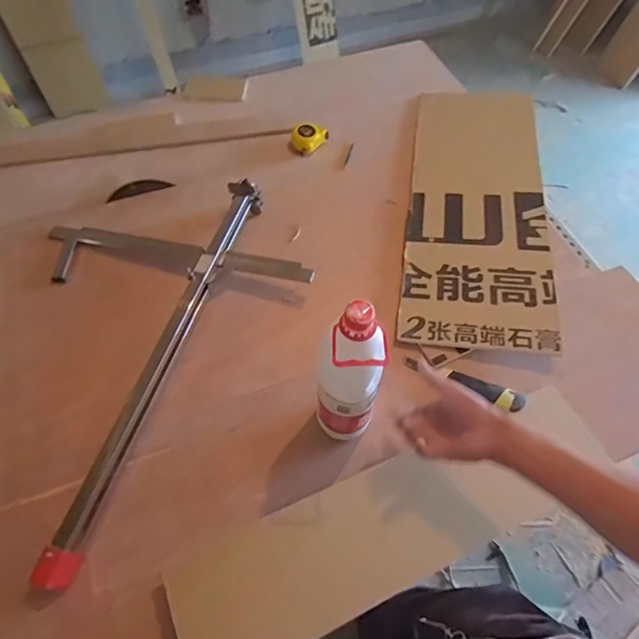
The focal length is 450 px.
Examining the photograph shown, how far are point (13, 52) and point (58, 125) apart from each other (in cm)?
120.4

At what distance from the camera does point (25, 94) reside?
194.9 centimetres

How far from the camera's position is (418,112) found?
3.537 ft

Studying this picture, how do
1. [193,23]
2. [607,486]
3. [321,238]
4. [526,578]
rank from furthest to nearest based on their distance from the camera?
[193,23], [526,578], [321,238], [607,486]

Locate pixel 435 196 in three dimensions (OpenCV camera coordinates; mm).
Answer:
(246, -260, 959)

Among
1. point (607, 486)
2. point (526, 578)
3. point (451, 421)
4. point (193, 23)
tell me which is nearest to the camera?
point (607, 486)

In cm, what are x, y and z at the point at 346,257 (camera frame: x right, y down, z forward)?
(5.9, -13.3, 97.3)

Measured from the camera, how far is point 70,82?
78.06 inches

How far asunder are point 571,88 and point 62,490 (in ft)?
8.556

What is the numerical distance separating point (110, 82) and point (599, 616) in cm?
259.7

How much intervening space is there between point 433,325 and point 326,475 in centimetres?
31.7

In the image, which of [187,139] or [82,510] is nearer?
[82,510]

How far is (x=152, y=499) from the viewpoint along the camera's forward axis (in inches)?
26.01

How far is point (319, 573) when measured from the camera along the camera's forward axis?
0.613m

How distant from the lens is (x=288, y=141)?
1048 mm

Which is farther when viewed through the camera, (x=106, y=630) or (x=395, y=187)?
(x=395, y=187)

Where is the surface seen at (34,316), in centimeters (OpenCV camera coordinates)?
(-59.2, -0.7, 93.6)

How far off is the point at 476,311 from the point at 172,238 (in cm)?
58.8

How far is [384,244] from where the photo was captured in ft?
3.133

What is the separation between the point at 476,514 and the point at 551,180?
1.528 meters

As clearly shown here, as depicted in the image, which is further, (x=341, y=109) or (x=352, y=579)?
(x=341, y=109)

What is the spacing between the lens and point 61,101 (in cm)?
202.4

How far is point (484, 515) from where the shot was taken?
1328mm
